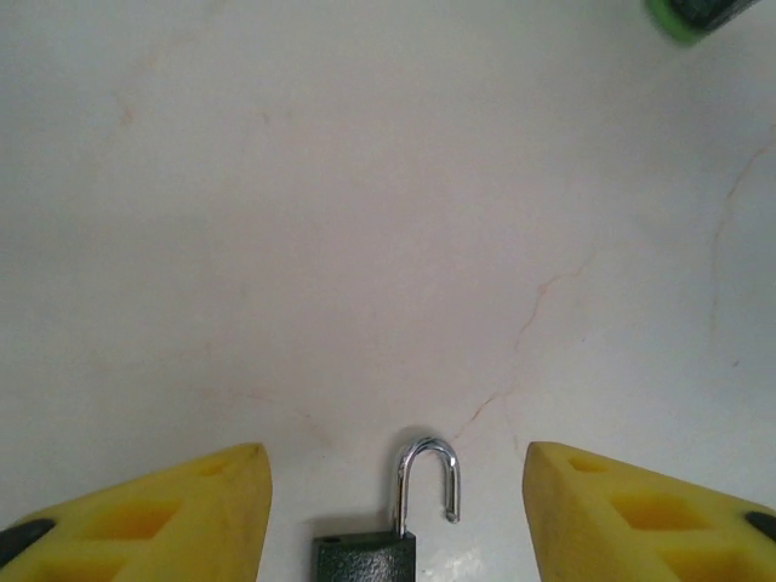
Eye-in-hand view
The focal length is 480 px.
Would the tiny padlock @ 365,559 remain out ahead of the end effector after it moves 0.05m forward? Nope.
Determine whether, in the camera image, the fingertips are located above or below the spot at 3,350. Below.
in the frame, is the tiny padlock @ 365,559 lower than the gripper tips Yep.
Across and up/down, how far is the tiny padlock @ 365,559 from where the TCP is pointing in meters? 0.009m to the left; 0.065m down.
